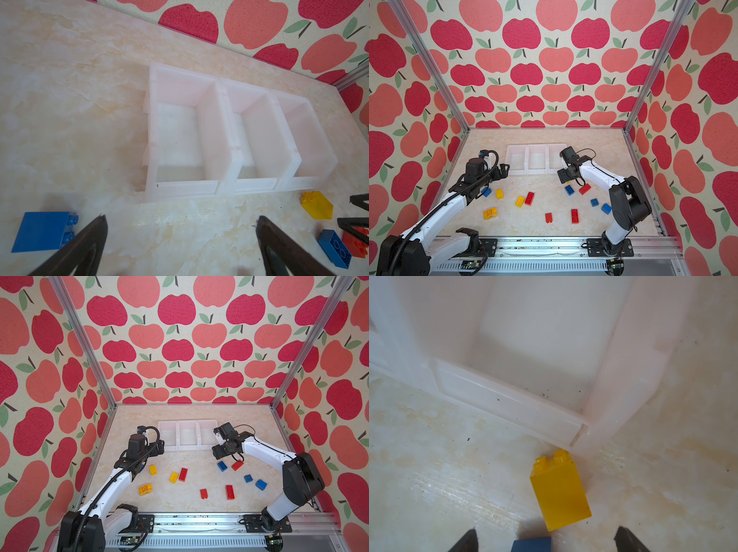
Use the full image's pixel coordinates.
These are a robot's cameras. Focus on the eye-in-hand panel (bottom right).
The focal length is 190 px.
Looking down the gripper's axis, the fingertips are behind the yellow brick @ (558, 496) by 3.5 cm.
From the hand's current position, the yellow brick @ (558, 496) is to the right.
